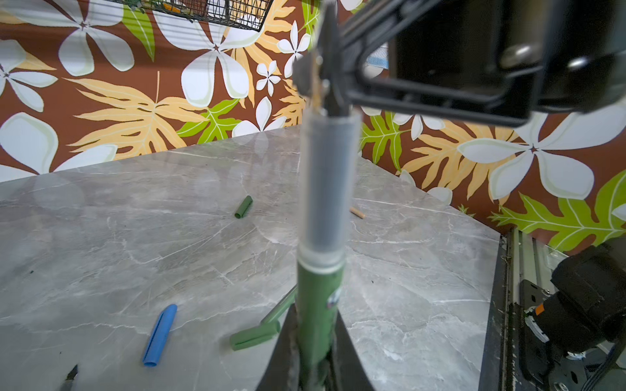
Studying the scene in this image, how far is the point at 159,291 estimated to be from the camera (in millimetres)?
286

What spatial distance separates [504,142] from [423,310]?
1.481 ft

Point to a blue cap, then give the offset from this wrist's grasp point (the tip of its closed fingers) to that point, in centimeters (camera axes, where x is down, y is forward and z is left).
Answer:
(159,335), offset (9.4, 14.6, 16.6)

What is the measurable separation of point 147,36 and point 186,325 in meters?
0.489

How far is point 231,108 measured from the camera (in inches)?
24.60

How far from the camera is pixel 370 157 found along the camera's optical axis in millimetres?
779

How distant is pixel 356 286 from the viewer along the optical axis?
35.0 centimetres

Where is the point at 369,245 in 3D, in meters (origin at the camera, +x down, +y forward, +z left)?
(0.094, 0.426, -0.112)

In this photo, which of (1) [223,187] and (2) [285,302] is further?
(1) [223,187]

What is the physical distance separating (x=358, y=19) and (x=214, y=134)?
2.079 ft

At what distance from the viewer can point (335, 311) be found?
6.0 cm

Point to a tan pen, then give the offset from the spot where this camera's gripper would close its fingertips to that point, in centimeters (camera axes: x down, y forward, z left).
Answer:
(356, 212), offset (-1.1, 39.8, -10.0)

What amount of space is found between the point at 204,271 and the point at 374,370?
10.04 inches

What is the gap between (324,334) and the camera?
0.062 metres

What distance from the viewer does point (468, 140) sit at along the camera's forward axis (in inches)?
22.70

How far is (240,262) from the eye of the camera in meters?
0.342

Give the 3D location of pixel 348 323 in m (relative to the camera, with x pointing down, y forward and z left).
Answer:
(0.168, 0.302, -0.050)

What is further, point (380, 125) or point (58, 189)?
point (380, 125)

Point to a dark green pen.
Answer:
(320, 297)

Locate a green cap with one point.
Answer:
(255, 336)

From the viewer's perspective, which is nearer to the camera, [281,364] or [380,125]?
[281,364]
